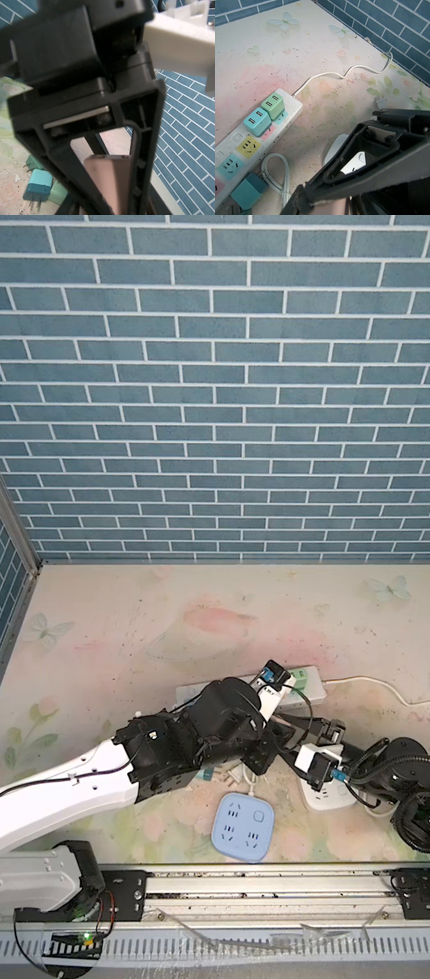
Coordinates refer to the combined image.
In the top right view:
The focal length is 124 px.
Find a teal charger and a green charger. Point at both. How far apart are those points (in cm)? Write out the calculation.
Teal charger: at (257, 121), depth ≈ 23.2 cm
Green charger: at (272, 105), depth ≈ 25.0 cm
Gap across the image ≈ 3.7 cm
Depth gap = 25.0 - 23.2 = 1.8 cm
Straight-line distance = √(gap across the image² + depth gap²) = √(3.7² + 1.8²) = 4.1 cm
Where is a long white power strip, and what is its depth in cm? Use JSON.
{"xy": [292, 105], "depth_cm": 31.0}
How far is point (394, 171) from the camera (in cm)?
7.3
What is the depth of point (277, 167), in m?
0.275
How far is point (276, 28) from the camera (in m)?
0.475
